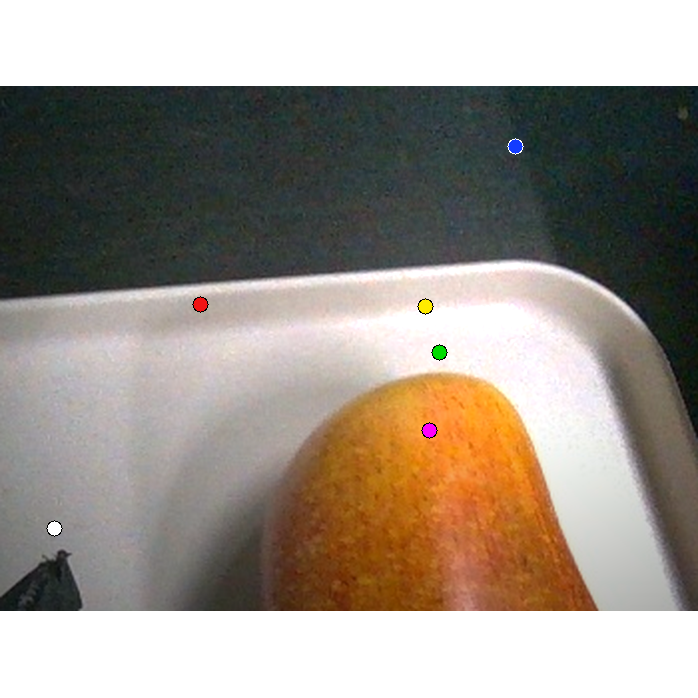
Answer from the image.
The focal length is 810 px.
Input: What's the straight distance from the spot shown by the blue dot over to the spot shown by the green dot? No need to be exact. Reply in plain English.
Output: Close to 8 cm.
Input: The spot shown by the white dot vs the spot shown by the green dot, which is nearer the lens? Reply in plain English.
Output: I'd say the spot shown by the white dot.
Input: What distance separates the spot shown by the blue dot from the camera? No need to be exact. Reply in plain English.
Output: 23 cm or so.
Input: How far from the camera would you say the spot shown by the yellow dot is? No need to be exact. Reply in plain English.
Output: Depth: 20 cm.
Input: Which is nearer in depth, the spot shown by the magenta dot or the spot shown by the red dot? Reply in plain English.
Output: The spot shown by the magenta dot is nearer.
